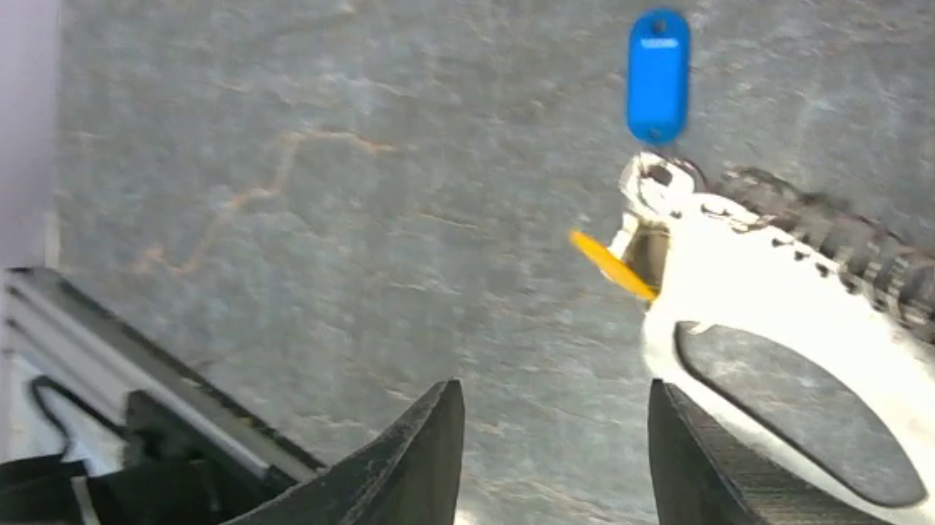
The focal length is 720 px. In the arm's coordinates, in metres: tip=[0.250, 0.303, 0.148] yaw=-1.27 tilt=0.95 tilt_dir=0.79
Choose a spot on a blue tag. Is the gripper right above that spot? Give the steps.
Blue tag: pixel (658, 52)
Going straight down, the gripper lands at: (755, 337)
Gap right in the picture ~ -0.035 m
Gap up in the picture ~ 0.103 m
Picture right, in the arm's axes = (cos(yaw), sin(yaw)) = (cos(-1.27), sin(-1.27)) = (0.296, -0.955)
Picture up, in the arm's axes = (-sin(yaw), cos(yaw)) = (0.955, 0.296)
Move = gap right * picture right + gap up * picture up = -0.035 * (0.296, -0.955) + 0.103 * (0.955, 0.296) = (0.088, 0.064) m
New position = tip + move = (0.250, 0.303) + (0.088, 0.064) = (0.338, 0.367) m
Distance to move = sqrt(0.088**2 + 0.064**2) = 0.109 m
Lined up (within 0.02 m)? 0.109 >= 0.02, so no
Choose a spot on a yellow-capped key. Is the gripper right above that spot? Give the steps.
Yellow-capped key: pixel (618, 271)
Going straight down, the gripper lands at: (755, 337)
Gap right in the picture ~ -0.048 m
Gap up in the picture ~ 0.023 m
Picture right, in the arm's axes = (cos(yaw), sin(yaw)) = (cos(-1.27), sin(-1.27)) = (0.296, -0.955)
Picture up, in the arm's axes = (-sin(yaw), cos(yaw)) = (0.955, 0.296)
Move = gap right * picture right + gap up * picture up = -0.048 * (0.296, -0.955) + 0.023 * (0.955, 0.296) = (0.008, 0.053) m
New position = tip + move = (0.250, 0.303) + (0.008, 0.053) = (0.258, 0.356) m
Distance to move = sqrt(0.008**2 + 0.053**2) = 0.054 m
Lined up (within 0.02 m)? 0.054 >= 0.02, so no
